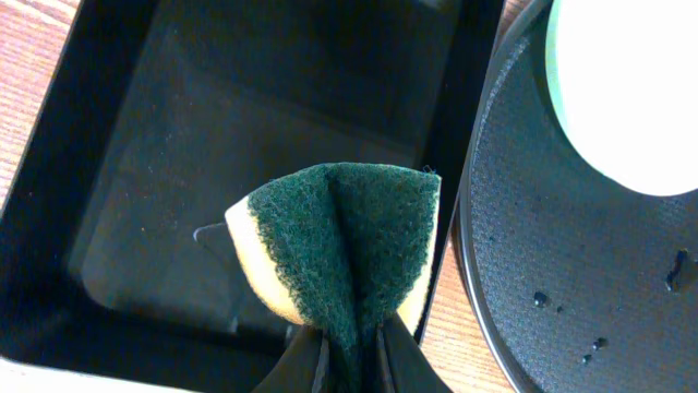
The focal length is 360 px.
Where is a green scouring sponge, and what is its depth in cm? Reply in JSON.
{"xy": [333, 227], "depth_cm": 9.0}
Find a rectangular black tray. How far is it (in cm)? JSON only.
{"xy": [216, 93], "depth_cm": 19.9}
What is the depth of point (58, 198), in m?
0.164
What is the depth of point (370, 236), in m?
0.088
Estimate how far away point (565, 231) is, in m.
0.239
